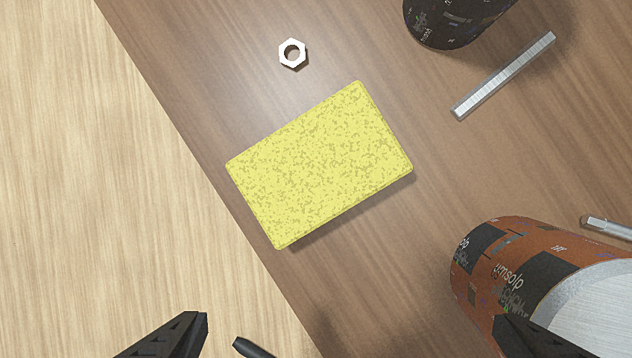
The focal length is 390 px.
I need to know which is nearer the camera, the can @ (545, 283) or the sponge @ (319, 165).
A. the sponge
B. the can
B
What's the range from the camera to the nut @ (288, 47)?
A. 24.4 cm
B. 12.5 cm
A
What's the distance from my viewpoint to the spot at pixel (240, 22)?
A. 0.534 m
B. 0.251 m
B
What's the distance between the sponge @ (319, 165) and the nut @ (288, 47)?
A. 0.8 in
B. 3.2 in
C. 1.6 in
B
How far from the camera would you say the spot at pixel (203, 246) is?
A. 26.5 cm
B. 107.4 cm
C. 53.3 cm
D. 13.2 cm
A
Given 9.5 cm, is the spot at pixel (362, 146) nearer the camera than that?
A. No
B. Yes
A
